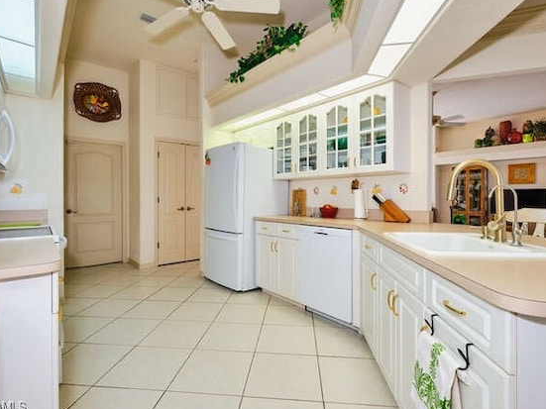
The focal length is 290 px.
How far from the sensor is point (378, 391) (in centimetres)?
162

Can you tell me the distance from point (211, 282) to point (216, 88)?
2613mm

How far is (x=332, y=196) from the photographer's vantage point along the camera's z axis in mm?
3253

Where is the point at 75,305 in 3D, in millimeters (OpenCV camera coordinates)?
(-1960, 1005, 2903)

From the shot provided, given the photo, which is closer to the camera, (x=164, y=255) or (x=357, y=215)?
(x=357, y=215)

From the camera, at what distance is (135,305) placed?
2.93 metres

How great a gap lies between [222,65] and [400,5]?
10.3 feet

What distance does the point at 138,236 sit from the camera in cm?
448

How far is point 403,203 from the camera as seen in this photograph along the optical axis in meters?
2.62

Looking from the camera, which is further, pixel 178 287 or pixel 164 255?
pixel 164 255

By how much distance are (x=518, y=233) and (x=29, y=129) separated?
425 centimetres

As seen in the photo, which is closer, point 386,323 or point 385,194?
point 386,323

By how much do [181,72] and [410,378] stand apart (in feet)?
16.6

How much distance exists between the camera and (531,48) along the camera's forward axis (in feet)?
6.95

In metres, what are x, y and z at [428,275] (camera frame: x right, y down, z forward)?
(0.59, 0.27, 1.11)

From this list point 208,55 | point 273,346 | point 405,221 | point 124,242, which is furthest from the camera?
point 124,242

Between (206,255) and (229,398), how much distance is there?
2.28 meters

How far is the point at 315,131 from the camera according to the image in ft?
10.1

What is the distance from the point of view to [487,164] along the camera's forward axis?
4.93 feet

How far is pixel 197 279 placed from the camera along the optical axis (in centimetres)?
388

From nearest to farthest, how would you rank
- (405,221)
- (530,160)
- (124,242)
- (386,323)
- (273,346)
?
(386,323) < (273,346) < (405,221) < (124,242) < (530,160)

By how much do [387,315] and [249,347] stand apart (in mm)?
1063

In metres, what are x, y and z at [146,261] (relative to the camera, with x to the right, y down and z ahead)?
(-1.94, 0.88, 4.46)
